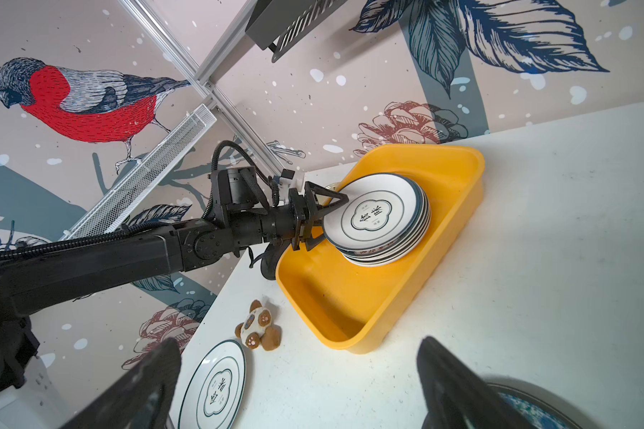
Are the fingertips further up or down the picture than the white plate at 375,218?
The fingertips are further down in the picture.

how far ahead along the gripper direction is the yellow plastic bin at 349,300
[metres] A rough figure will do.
The yellow plastic bin at 349,300: 0.25 m.

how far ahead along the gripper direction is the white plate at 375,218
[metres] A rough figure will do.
The white plate at 375,218: 0.33 m.

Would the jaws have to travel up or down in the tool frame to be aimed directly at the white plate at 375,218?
In the gripper frame, pointing straight at the white plate at 375,218 requires the gripper to move down.

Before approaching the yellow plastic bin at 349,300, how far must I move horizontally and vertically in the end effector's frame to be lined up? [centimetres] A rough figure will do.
Shift 9 cm to the right and 23 cm down.

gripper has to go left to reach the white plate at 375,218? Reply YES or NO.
NO

